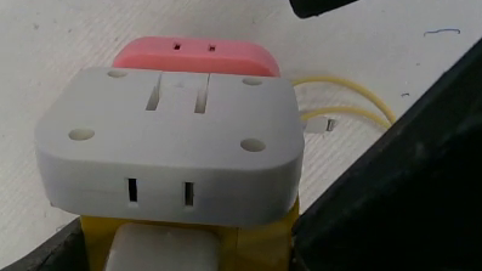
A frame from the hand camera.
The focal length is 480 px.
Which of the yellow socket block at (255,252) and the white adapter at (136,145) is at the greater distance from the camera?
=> yellow socket block
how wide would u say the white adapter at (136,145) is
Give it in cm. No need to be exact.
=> 6
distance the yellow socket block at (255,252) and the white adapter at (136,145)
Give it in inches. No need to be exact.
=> 2
